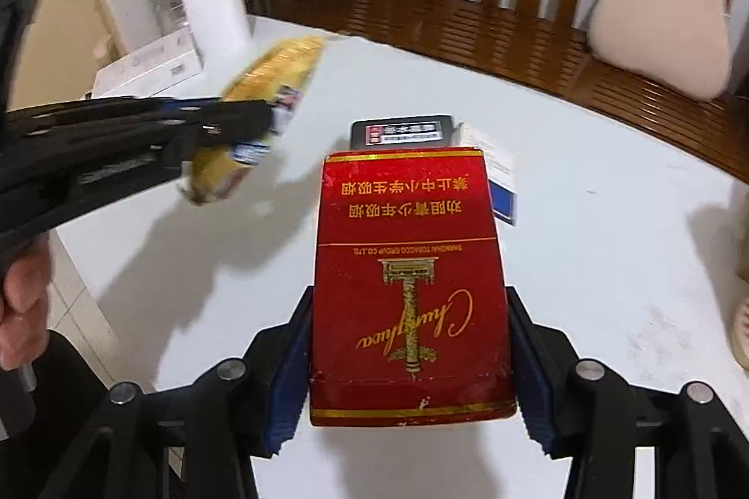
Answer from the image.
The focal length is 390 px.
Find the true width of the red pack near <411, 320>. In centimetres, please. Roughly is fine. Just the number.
5
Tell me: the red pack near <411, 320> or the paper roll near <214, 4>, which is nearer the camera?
red pack
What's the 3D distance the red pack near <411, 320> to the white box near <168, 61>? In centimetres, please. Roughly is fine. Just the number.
56
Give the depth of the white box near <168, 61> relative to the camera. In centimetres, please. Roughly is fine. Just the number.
46
